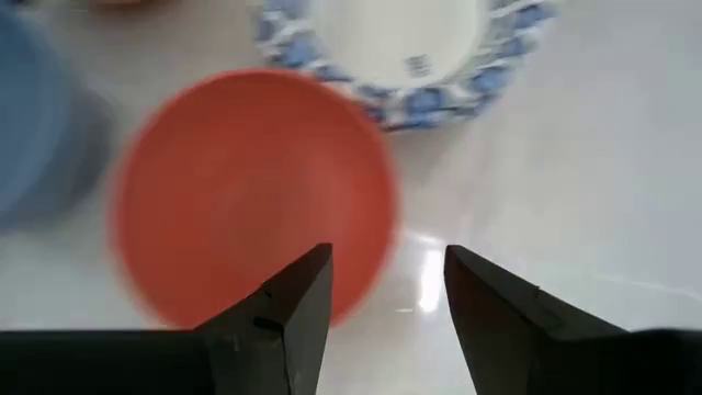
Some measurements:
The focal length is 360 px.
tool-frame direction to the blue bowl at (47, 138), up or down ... up
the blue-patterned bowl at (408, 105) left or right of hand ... right
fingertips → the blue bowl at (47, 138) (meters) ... 0.196
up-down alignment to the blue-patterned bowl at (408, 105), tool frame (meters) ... up 0.033
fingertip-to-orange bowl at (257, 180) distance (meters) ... 0.177
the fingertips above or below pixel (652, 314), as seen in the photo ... above
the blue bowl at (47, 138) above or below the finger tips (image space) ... above
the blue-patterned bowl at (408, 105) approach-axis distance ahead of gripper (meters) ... 0.135
